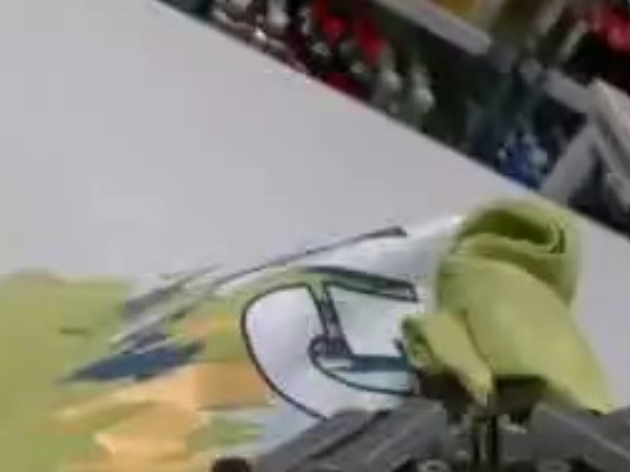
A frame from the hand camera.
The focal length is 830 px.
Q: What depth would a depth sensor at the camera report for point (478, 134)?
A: 1.37 m
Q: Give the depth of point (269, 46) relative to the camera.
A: 1.35 m
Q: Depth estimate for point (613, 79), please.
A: 1.46 m
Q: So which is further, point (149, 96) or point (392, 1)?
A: point (392, 1)
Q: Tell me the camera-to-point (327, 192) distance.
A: 0.52 m
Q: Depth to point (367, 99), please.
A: 1.44 m
